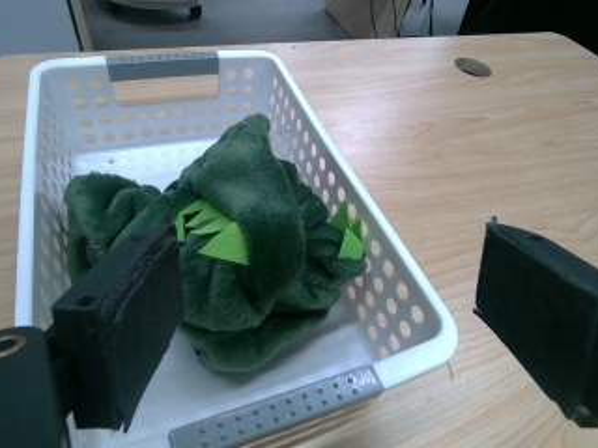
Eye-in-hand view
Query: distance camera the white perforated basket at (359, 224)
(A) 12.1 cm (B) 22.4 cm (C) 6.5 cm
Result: B
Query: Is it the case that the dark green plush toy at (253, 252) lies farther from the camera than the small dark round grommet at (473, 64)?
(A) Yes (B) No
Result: B
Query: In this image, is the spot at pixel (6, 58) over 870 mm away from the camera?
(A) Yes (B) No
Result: B
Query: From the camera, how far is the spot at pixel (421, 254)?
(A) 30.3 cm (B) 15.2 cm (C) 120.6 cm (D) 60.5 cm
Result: A
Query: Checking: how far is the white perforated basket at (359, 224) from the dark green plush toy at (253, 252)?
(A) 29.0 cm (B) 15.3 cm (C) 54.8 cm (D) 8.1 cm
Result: D
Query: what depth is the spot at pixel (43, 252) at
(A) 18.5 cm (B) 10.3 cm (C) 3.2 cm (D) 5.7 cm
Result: A
